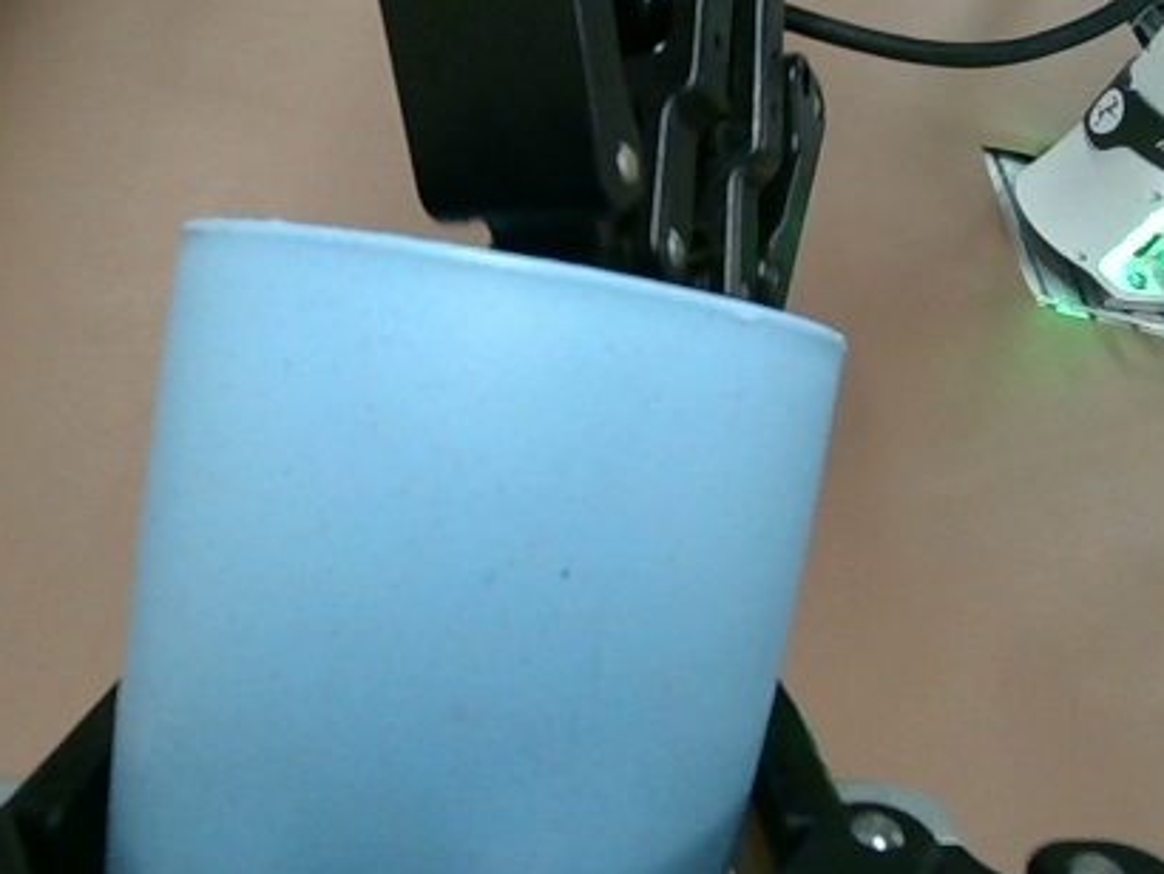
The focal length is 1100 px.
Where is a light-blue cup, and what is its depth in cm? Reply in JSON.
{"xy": [478, 509], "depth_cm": 9.6}
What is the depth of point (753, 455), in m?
0.105
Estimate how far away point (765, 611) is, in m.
0.111
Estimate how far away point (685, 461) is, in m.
0.100
